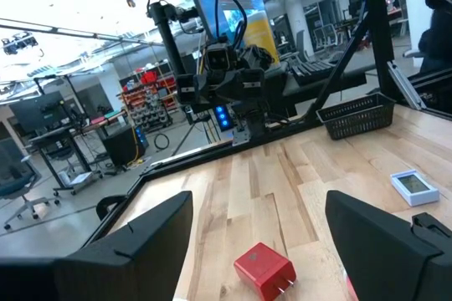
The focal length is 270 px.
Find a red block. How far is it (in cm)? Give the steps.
Location: (264, 269)
Opposite edges: (251, 284), (282, 255)
Apparent size = √((282 - 251)² + (284 - 255)²) = 42 px
Physical size ≈ 4.5 cm
Distance from the camera = focal length · physical size / apparent size = 270 · 4.5 / 42 = 28.9 cm
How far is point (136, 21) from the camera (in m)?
4.547
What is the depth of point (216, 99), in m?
0.606
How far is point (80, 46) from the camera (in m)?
4.481
